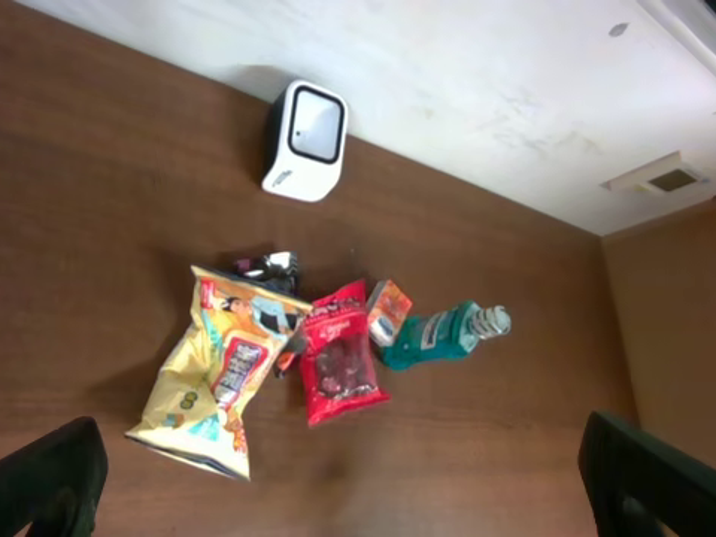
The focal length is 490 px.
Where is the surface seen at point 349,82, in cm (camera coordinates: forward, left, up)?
(62.6, 1.1, 24.1)

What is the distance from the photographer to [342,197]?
67.8 cm

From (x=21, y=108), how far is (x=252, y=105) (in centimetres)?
26.3

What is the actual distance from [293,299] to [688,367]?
2.799ft

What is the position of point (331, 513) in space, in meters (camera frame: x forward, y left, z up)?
(0.534, 0.029, -0.272)

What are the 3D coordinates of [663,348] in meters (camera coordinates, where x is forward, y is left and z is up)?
(0.995, -0.622, -0.163)

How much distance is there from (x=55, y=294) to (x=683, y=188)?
102.7 cm

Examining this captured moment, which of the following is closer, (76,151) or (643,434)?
(643,434)

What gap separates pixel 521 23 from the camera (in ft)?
1.775

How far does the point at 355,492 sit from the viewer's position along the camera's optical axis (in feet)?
1.835

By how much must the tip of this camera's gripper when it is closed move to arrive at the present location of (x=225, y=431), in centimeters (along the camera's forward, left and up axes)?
(34.0, 11.7, -11.4)

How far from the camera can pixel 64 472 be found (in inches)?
3.16

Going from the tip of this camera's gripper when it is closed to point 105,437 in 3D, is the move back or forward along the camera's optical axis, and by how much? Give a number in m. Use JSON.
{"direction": "forward", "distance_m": 0.329}

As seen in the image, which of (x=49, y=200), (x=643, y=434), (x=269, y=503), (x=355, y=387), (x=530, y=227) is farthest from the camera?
(x=530, y=227)

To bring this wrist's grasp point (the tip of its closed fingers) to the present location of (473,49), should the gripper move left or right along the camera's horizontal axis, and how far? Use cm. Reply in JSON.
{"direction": "right", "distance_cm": 14.1}

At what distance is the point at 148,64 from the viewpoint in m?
0.557

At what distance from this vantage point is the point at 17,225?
431 millimetres

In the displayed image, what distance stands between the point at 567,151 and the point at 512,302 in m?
0.265

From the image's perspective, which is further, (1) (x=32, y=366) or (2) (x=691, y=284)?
(2) (x=691, y=284)

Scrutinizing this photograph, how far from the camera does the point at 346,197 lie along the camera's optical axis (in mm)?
684

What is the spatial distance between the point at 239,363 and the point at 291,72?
367mm

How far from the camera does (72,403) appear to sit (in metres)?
0.417

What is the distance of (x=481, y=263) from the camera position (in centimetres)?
82.6

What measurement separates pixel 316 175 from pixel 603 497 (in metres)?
0.535

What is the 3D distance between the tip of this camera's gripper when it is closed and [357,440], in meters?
0.515

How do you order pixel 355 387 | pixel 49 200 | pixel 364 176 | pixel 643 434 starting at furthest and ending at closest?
pixel 364 176, pixel 355 387, pixel 49 200, pixel 643 434

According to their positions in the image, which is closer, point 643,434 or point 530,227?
point 643,434
